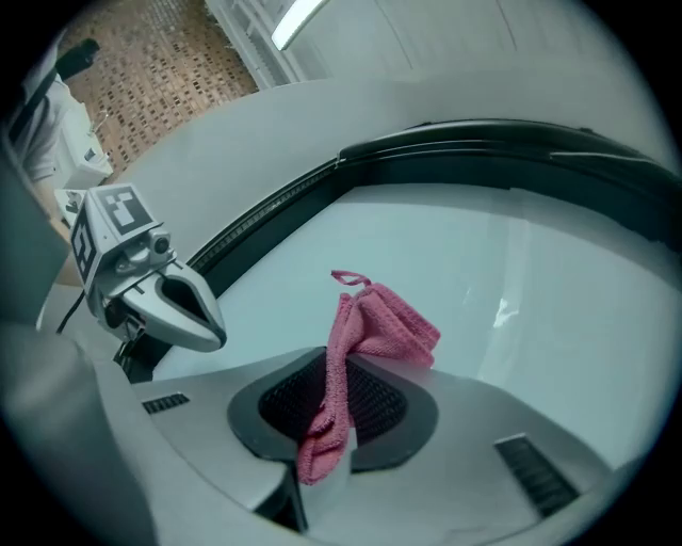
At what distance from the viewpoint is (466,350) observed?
0.09m

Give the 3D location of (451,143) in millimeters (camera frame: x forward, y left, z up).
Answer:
(191, -183, 213)

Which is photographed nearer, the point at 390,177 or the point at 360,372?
the point at 360,372

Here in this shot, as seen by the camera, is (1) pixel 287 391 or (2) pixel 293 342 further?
(2) pixel 293 342

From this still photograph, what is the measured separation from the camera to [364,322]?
0.361ft

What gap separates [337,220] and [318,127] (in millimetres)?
356

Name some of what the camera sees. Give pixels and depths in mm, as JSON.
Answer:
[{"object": "pink cloth", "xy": [371, 324], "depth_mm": 110}]

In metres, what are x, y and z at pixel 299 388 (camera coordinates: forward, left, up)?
(0.076, 0.022, -0.064)

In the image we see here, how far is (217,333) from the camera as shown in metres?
0.13

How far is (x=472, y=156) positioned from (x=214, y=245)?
1.656ft

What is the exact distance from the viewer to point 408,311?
0.364ft

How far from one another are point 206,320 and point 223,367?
0.311 feet

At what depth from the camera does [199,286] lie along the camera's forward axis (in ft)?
0.48

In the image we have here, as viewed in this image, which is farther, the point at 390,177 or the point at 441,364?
the point at 390,177

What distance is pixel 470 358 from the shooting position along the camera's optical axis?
0.09 metres

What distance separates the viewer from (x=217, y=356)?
189mm

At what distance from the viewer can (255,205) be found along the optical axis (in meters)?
0.36

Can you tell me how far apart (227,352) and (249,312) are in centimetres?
6.7
